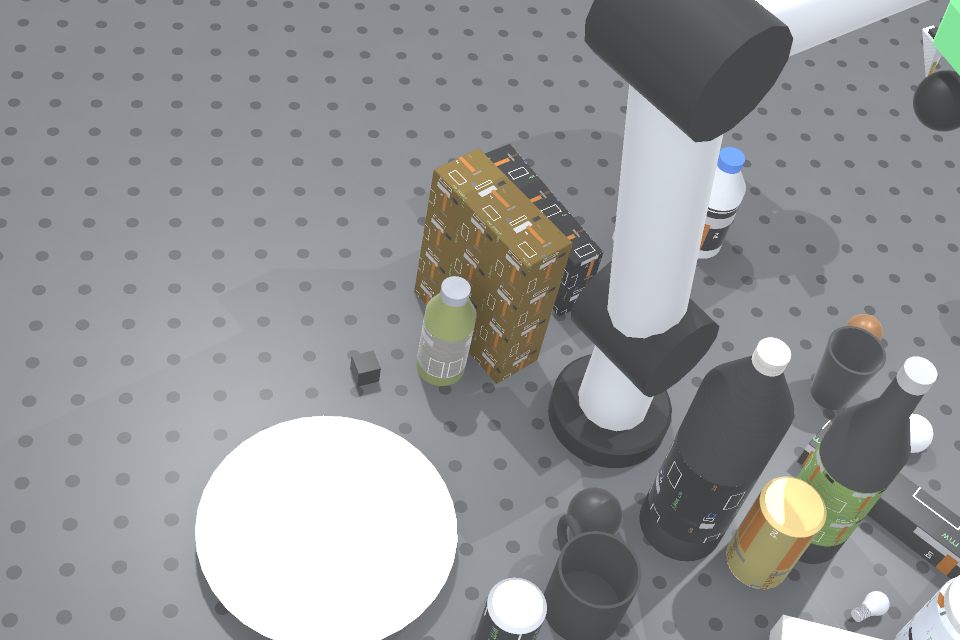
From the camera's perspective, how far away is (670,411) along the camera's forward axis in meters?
1.421

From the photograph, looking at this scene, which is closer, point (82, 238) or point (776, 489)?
point (776, 489)

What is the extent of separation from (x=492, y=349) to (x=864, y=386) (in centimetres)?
41.6

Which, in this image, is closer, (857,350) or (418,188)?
(857,350)

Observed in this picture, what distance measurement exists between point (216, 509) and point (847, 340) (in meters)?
0.712

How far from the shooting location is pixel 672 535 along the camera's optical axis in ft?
4.331

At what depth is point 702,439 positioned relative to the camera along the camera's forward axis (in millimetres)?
1198

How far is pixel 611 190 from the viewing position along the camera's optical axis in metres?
1.652

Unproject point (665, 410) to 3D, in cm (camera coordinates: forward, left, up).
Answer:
(141.8, -20.0, -9.7)

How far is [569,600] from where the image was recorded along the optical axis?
122.8 cm

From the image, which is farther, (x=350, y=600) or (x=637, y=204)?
(x=350, y=600)

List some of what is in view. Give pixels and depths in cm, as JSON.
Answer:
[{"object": "cube", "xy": [365, 368], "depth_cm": 140.9}, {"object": "plate", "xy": [326, 531], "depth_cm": 131.1}]

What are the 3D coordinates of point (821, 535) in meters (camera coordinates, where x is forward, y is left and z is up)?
(1.323, -0.343, -0.216)

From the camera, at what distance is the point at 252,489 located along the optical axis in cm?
132.2

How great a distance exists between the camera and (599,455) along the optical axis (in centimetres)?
138.5

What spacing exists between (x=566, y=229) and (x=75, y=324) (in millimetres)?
546

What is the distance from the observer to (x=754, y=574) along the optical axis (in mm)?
1320

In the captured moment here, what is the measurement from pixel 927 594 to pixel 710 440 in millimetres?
359
